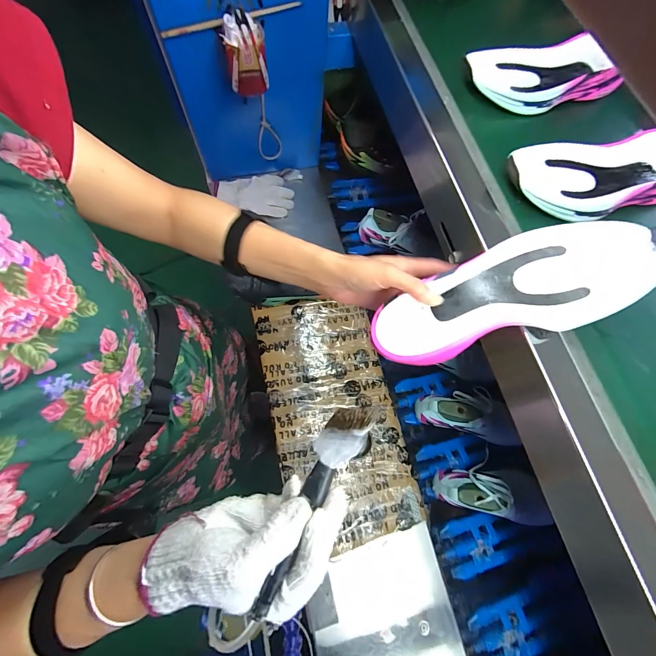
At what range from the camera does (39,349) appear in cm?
19.8

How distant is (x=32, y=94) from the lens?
20.7cm

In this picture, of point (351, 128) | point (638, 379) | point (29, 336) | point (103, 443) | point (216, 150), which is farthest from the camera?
point (351, 128)

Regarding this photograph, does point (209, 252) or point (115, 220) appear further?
point (209, 252)

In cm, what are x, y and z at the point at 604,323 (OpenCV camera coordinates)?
(28.8, -0.5, 33.9)

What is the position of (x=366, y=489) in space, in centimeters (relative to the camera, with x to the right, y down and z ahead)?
(7.1, 29.8, 62.0)

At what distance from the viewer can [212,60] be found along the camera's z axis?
0.58 metres

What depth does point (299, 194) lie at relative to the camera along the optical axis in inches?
33.06

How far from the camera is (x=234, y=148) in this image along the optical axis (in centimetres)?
76.6

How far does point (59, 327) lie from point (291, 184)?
728 mm

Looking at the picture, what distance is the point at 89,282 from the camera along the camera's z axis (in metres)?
0.23

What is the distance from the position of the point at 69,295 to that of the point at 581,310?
40.9 centimetres

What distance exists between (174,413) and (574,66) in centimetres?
70.6

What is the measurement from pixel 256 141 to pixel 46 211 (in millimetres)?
642

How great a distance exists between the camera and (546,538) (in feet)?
2.06

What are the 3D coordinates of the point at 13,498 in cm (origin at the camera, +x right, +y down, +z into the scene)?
(-18.5, 10.0, 20.0)

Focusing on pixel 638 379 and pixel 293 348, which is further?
pixel 293 348

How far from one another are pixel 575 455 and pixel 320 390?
530 millimetres

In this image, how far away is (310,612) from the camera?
1.838ft

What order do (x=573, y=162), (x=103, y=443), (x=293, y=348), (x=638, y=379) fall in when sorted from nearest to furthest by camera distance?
(x=103, y=443) < (x=638, y=379) < (x=573, y=162) < (x=293, y=348)

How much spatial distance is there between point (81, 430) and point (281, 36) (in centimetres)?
71.9

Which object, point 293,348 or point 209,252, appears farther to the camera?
point 293,348

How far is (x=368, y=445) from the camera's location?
0.63m
